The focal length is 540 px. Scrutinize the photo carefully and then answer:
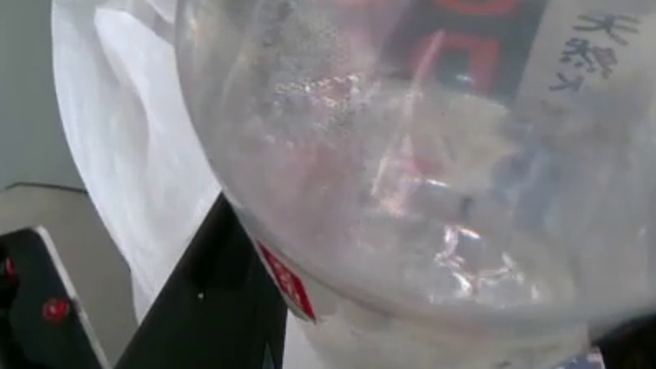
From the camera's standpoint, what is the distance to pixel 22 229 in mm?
770

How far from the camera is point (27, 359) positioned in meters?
0.746

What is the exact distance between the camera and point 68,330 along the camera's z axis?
2.389 ft

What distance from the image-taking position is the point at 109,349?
72.8cm

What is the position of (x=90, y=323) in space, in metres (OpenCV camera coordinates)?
(-0.299, 0.175, 0.725)

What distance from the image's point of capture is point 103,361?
2.362 ft

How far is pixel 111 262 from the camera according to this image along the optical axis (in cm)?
76.5

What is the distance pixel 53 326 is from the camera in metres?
0.735

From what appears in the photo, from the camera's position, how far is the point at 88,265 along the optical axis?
75.6 centimetres

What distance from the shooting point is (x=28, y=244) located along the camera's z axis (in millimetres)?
762
